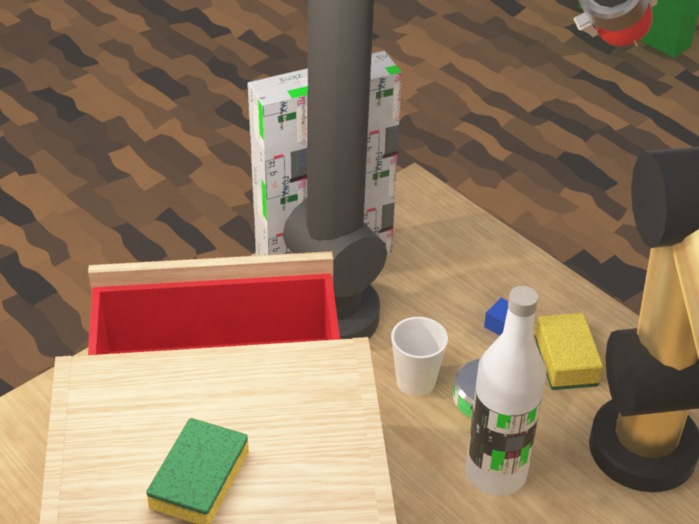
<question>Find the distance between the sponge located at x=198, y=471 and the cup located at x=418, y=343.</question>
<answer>About 0.55 meters apart.</answer>
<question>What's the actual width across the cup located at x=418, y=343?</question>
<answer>Something like 0.06 meters.</answer>
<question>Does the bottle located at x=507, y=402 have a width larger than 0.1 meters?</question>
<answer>No.</answer>
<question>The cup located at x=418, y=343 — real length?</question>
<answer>I'd guess 0.10 meters.</answer>
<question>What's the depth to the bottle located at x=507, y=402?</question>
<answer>1.38 meters or so.</answer>
